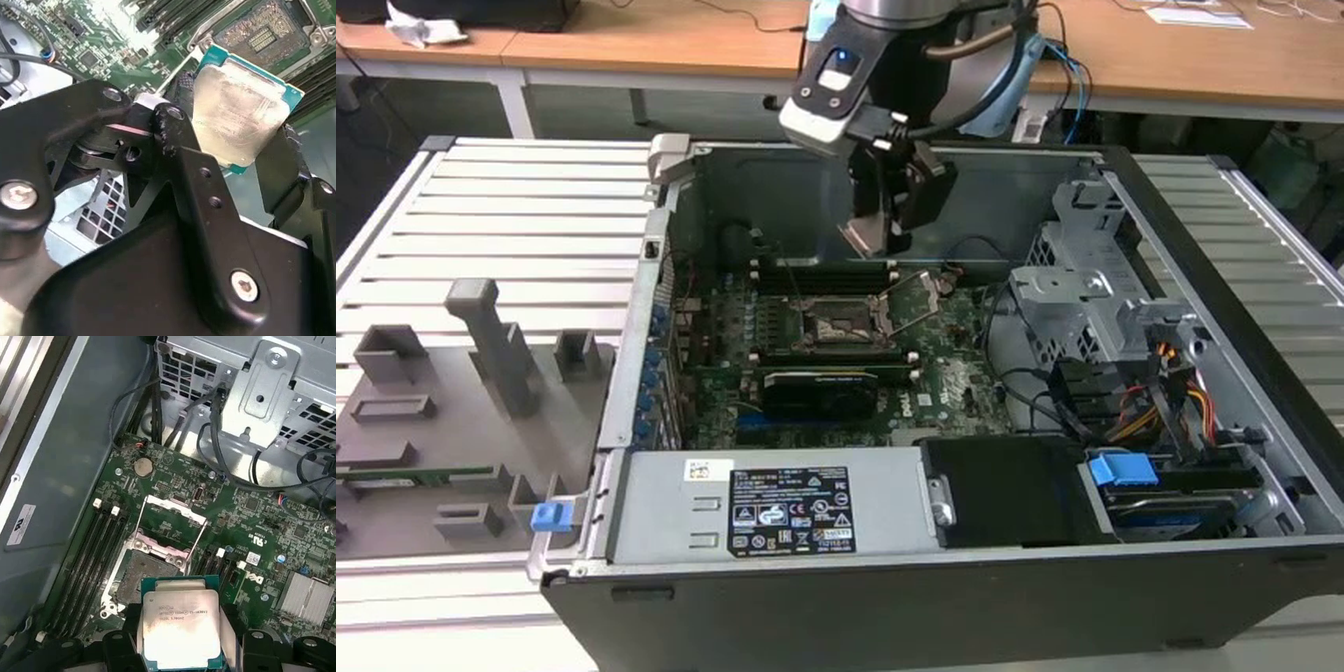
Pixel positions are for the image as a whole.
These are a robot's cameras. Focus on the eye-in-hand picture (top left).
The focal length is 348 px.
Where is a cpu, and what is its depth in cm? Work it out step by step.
Position in the image: (238, 117)
Endpoints: (193, 75), (272, 137)
Apparent size = √((272 − 193)² + (137 − 75)²) = 100 px
Actual size ≈ 4.4 cm
Distance = focal length × actual size ÷ apparent size = 348 × 4.4 ÷ 100 = 15.3 cm
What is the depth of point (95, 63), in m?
0.28
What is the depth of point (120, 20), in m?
0.27
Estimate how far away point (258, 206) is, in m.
0.28
